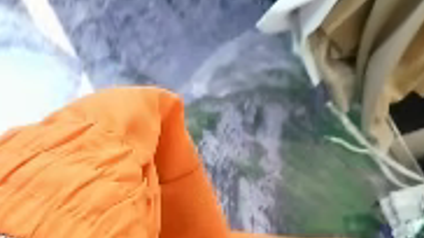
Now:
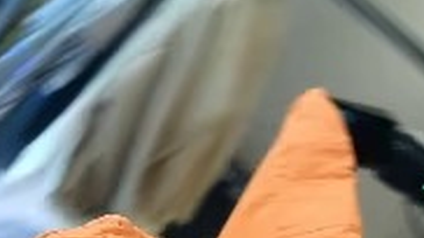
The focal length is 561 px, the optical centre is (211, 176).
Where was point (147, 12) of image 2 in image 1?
out of view
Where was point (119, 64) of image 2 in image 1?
out of view
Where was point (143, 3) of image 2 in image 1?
out of view
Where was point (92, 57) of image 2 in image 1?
out of view
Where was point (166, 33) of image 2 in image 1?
out of view
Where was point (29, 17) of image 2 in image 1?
out of view
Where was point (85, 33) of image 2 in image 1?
out of view
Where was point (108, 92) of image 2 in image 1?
out of view
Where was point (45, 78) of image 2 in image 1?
out of view
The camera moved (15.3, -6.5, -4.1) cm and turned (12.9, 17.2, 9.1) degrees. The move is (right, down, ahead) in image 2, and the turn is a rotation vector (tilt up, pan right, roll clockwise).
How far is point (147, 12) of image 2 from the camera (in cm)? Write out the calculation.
Same point in image 1: out of view, so can't triangulate
Depth by eye: about 91.2 cm
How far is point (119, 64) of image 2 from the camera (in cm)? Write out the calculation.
Same point in image 1: out of view, so can't triangulate
Depth by eye: about 91.8 cm
